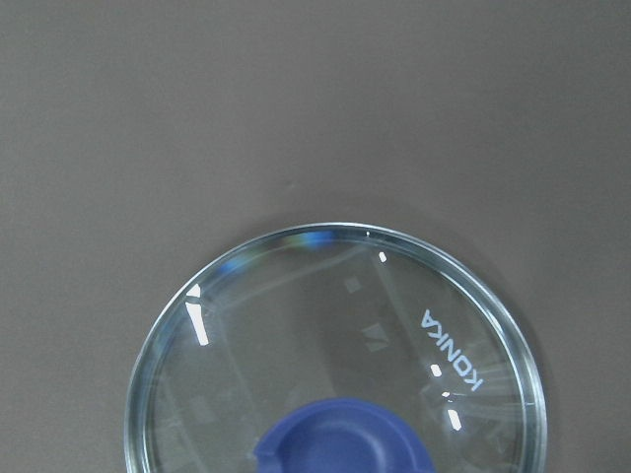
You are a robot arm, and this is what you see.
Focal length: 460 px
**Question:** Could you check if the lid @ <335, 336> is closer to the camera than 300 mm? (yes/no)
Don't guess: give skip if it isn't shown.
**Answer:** Yes.

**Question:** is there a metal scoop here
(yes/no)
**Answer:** No.

